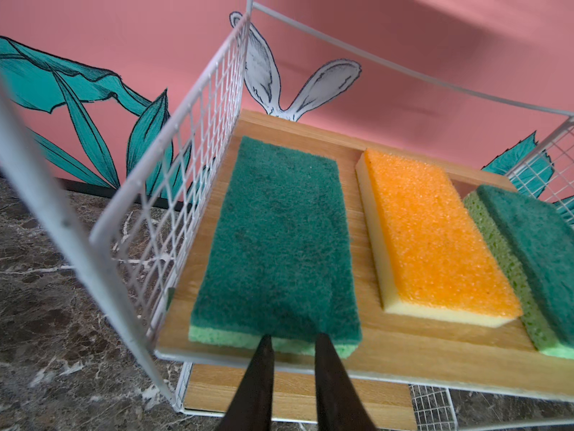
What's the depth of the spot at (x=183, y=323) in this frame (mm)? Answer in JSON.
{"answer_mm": 108}
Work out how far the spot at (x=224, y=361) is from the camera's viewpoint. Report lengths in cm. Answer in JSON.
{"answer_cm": 10}
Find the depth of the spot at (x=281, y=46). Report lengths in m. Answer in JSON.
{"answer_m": 0.29}
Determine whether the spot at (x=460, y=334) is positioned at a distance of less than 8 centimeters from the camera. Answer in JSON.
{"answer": false}
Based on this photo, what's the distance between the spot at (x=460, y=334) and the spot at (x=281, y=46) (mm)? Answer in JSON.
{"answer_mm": 315}
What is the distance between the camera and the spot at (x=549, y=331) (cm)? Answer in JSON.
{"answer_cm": 13}
